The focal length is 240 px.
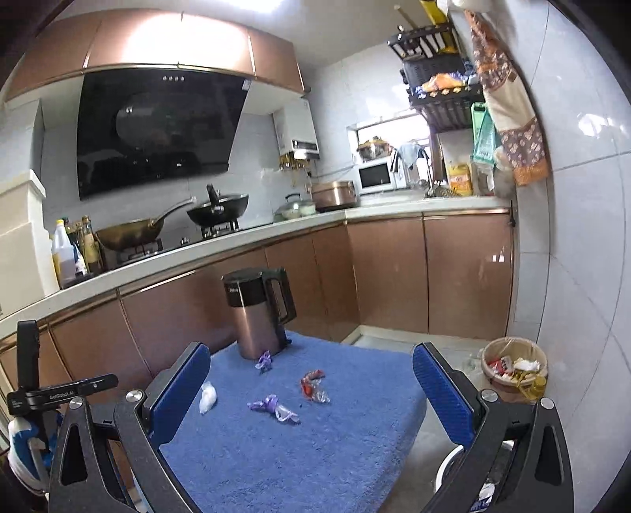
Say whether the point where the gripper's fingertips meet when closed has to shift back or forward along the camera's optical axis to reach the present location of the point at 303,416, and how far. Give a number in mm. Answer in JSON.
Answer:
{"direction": "forward", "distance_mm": 284}

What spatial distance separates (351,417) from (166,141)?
1313 mm

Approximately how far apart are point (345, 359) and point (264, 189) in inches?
53.59

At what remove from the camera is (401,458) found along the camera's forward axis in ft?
0.989

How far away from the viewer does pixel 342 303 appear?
1345 millimetres

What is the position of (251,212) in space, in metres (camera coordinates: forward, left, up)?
(1.526, 0.396, 0.403)

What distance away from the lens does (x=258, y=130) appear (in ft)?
4.949

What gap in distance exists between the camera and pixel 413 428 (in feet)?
1.175

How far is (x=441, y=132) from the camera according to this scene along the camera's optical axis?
123.8 cm

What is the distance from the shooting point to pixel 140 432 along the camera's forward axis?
4.6 centimetres

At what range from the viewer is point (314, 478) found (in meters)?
0.268

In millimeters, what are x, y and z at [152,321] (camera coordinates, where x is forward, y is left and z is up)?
(602, 472, -139)

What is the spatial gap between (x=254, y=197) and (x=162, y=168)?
66.9 cm

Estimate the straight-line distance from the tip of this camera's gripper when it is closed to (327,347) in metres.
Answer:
0.553

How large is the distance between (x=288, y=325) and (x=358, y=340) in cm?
62.1

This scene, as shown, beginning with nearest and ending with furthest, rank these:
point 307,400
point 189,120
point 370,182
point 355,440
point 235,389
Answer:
point 355,440, point 307,400, point 235,389, point 189,120, point 370,182

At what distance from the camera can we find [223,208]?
994 millimetres

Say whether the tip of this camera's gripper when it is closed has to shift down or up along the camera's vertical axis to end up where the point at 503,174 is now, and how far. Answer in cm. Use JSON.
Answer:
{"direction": "up", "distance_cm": 38.4}

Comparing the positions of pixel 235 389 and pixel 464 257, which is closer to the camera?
pixel 235 389

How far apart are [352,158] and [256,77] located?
99.7 cm

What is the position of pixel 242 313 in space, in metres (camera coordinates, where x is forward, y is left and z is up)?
(0.633, 0.185, -0.107)

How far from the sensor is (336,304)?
1.309 meters

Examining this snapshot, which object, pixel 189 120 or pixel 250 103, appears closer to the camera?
pixel 189 120

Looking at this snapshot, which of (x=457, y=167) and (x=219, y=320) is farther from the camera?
(x=457, y=167)

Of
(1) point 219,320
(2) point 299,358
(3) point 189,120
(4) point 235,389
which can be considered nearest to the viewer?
(4) point 235,389

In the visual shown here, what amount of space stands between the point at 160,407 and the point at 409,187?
1735mm

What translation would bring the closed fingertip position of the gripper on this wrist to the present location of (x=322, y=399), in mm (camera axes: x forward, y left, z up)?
(314, -20, -215)
